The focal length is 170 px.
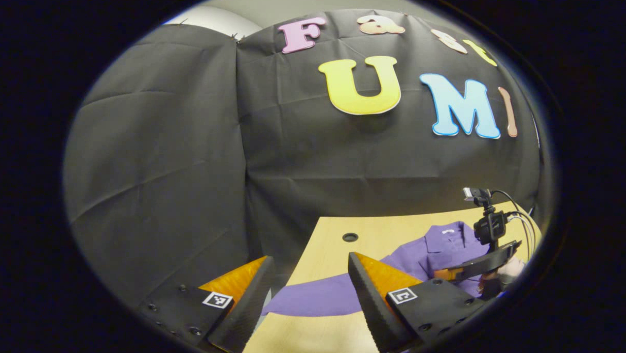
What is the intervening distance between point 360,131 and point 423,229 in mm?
525

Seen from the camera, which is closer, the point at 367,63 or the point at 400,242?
the point at 400,242

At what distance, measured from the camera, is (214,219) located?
67.7 cm

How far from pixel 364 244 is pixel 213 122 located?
35.98 inches

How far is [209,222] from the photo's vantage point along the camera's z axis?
646 millimetres

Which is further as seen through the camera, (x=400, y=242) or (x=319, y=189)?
(x=319, y=189)

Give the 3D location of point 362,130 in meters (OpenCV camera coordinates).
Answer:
(0.211, -0.219, 0.649)

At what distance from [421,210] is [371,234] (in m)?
0.285

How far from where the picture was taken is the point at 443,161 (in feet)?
1.734

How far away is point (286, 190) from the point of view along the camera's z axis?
83.7cm

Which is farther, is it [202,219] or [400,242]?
[202,219]

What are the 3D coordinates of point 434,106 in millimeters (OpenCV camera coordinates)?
(520, -347, 501)

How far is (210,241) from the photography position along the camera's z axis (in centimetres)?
62.5

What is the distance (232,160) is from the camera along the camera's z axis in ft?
2.702

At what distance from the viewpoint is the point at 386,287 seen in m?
0.074

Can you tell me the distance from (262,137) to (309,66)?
0.490 meters

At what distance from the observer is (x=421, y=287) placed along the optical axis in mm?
60

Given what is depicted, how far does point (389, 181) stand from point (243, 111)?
0.852 metres

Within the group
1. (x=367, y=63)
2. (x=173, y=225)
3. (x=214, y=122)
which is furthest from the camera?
(x=214, y=122)

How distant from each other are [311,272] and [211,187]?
622mm

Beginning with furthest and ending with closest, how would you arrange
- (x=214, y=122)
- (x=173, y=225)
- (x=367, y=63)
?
(x=214, y=122) → (x=367, y=63) → (x=173, y=225)

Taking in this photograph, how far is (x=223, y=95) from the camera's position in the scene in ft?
2.367

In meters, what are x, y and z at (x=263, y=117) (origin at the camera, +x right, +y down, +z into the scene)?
(-0.257, -0.348, 0.781)
